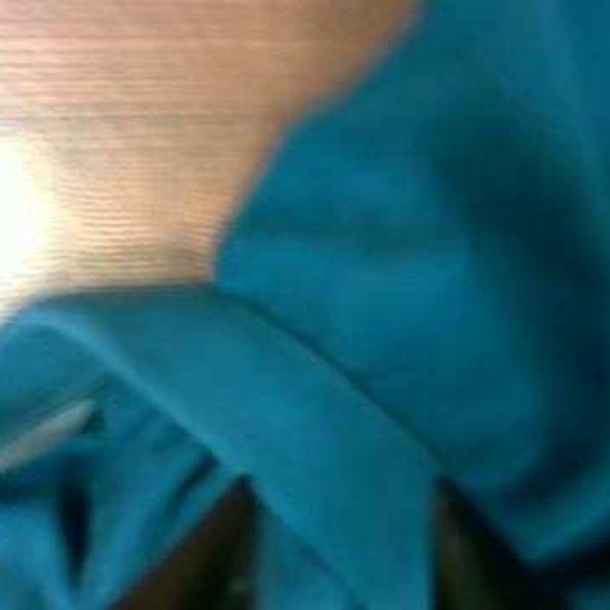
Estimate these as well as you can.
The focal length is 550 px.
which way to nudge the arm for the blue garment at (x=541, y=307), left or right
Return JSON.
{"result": "right"}
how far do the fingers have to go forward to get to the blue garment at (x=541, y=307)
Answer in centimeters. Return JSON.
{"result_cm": 10.1}
